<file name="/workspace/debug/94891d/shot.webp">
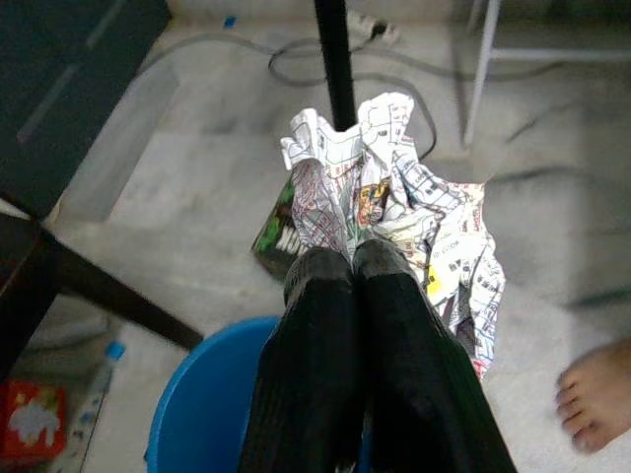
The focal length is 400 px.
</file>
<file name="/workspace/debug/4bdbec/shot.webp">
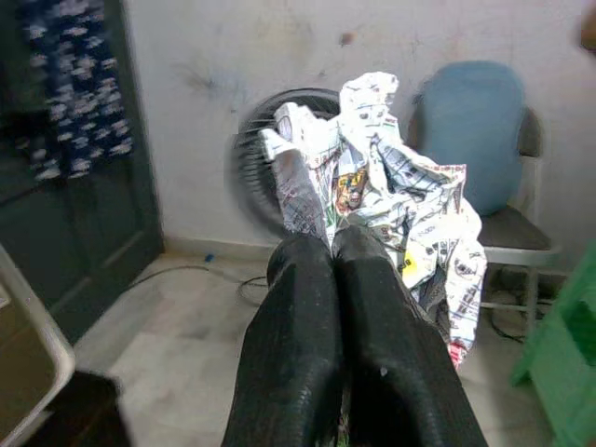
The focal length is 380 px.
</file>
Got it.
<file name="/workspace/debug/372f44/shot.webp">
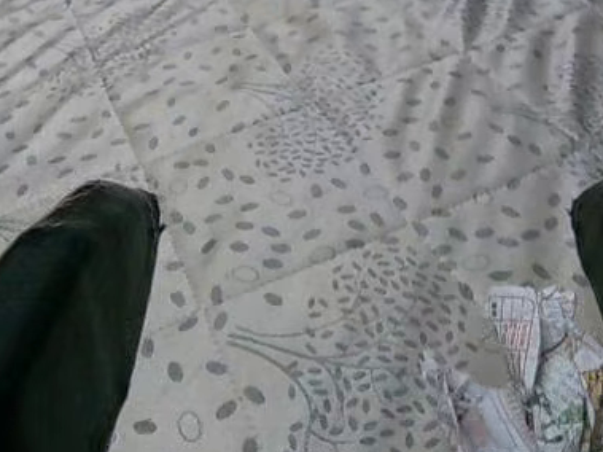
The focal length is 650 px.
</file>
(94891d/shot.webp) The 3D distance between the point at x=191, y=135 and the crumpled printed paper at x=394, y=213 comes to 98.4cm.
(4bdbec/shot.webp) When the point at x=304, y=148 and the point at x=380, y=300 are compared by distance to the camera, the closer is the point at x=380, y=300.
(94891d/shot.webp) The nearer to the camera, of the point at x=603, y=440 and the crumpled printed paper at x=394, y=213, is the crumpled printed paper at x=394, y=213.
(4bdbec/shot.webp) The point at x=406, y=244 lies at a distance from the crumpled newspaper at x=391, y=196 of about 1.6cm.
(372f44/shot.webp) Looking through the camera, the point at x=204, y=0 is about 45.0cm away.
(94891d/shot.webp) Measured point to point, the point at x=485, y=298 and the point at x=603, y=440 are 66.4cm apart.
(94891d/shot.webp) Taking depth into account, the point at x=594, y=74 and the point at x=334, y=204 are 108.8cm apart.
